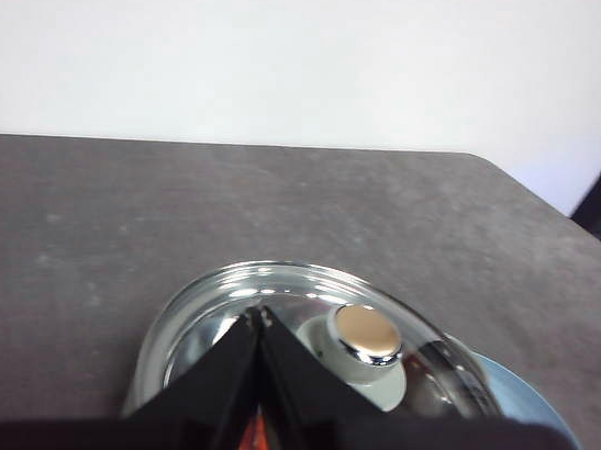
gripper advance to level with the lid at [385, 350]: 11.1 centimetres
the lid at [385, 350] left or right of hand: right
